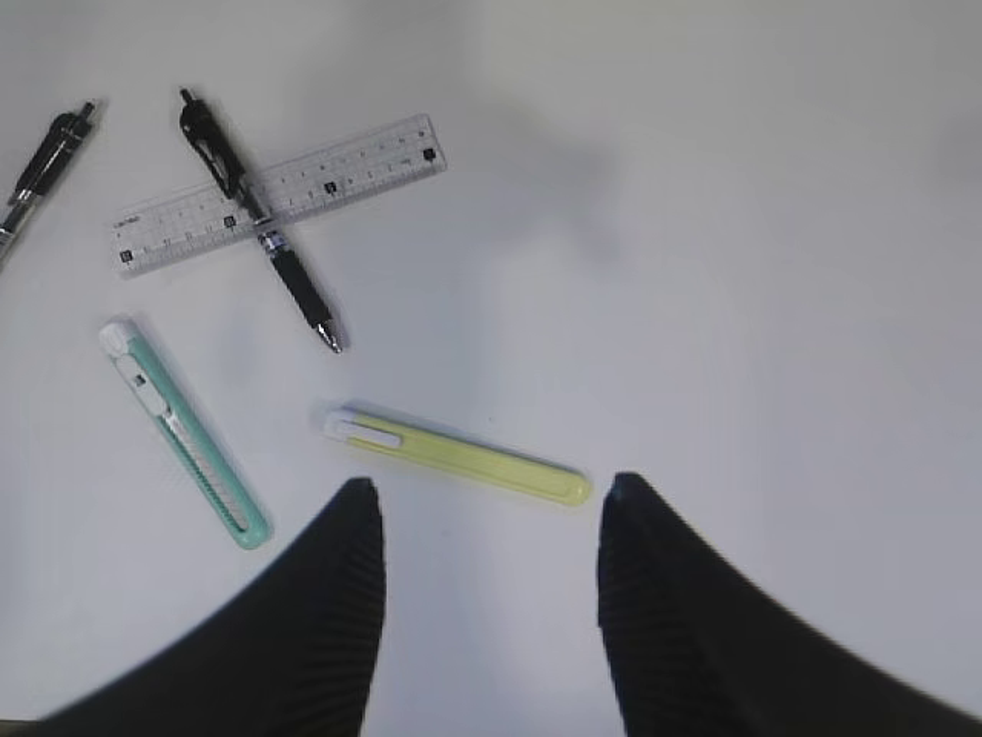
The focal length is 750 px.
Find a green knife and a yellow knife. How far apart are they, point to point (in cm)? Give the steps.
Green knife: pixel (184, 435), depth ≈ 36.4 cm
Yellow knife: pixel (458, 456), depth ≈ 35.4 cm
Difference in the image plane ≈ 13.2 cm
Depth difference = 36.4 - 35.4 = 1.0 cm
Total distance = sqrt(difference in the image plane^2 + depth difference^2) = sqrt(13.2^2 + 1.0^2) = 13.2 cm
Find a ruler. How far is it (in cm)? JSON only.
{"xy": [284, 192], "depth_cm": 36.3}
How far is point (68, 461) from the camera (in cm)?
37.8
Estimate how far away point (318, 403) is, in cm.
36.8
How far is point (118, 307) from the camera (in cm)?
37.5
